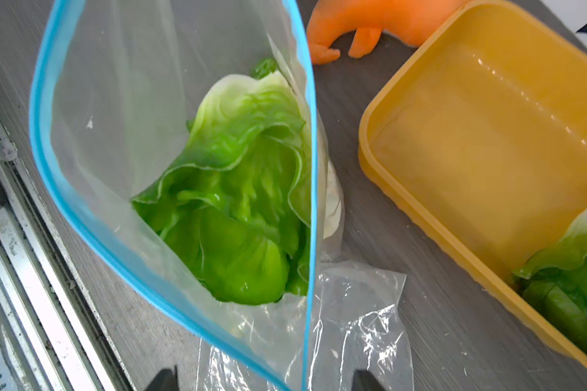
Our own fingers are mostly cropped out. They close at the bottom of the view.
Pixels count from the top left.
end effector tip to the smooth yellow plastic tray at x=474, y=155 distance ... 39.5 cm
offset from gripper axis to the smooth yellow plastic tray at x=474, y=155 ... right 24.3 cm, down 3.4 cm
